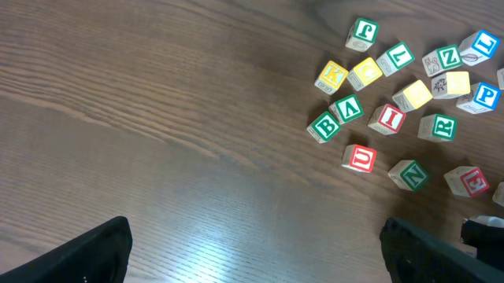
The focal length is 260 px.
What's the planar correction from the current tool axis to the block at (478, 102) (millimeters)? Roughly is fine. Move 298 mm to the right and 29 mm down.
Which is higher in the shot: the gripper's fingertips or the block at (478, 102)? In the shot, the block at (478, 102) appears higher than the gripper's fingertips.
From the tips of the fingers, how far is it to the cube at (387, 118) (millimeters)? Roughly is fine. Around 305 mm, I'd say.
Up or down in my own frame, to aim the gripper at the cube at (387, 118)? To aim directly at the cube at (387, 118), the end effector must shift, in its own frame, down.
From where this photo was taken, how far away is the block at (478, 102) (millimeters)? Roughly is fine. 336 mm, roughly.
